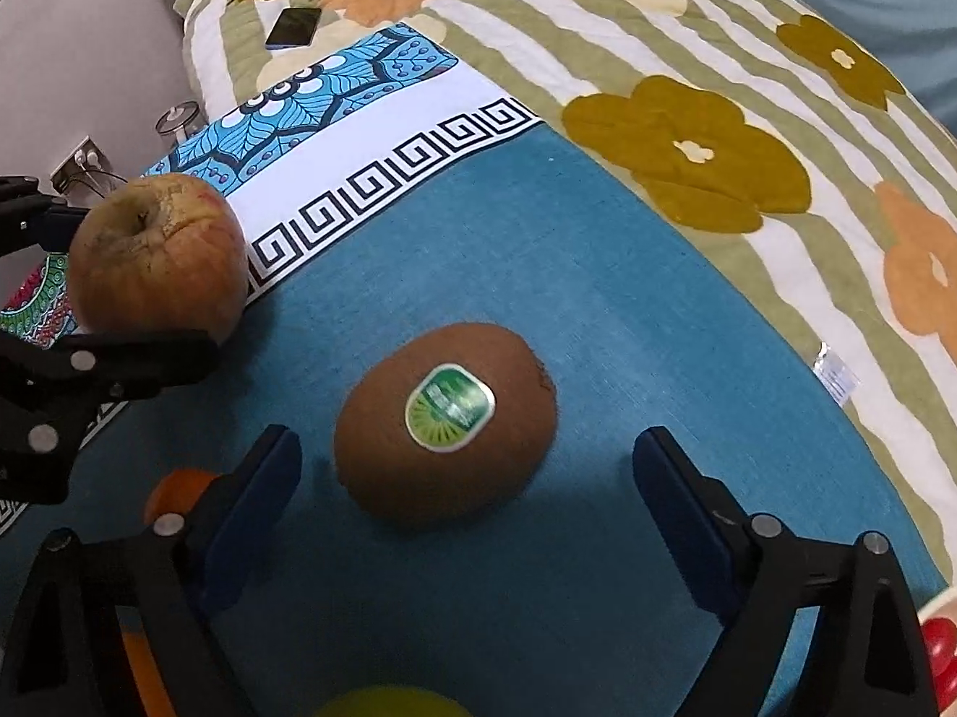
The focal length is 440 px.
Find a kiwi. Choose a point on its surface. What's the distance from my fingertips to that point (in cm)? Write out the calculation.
Where the fingertips would meet: at (468, 434), depth ≈ 12.9 cm
Kiwi: at (425, 445), depth ≈ 10.1 cm
Ahead = object depth - fingertip depth = 10.1 - 12.9 = -2.8 cm
Right of the fingertips ≈ -1.0 cm
Down from the fingertips ≈ -0.5 cm
Distance = √(ahead² + right² + down²) = √((-2.8)² + (-1.0)² + (-0.5)²) = 3.0 cm
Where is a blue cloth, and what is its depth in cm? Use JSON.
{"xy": [554, 615], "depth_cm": 11.2}
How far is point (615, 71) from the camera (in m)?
0.50
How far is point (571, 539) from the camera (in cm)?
12.2
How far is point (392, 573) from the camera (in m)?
0.12
